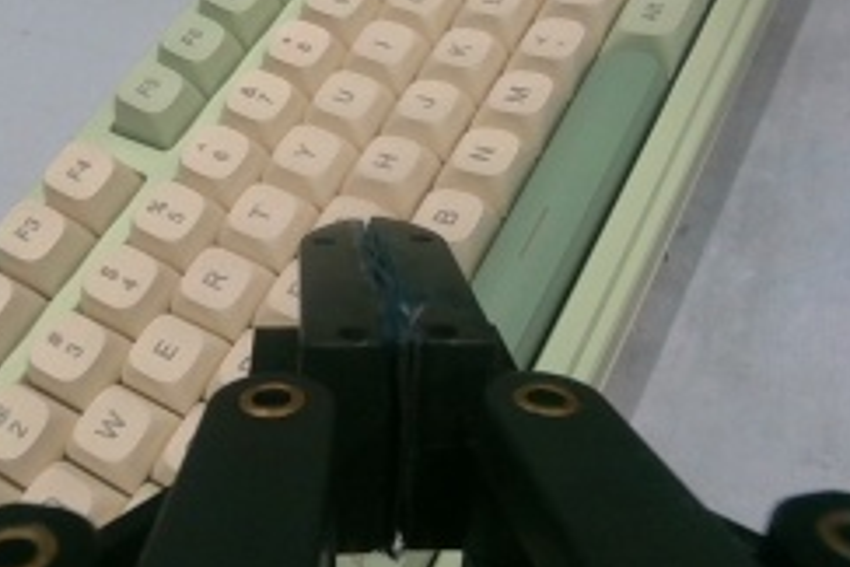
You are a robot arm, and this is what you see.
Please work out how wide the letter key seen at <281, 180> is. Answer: Around 0.7 in.
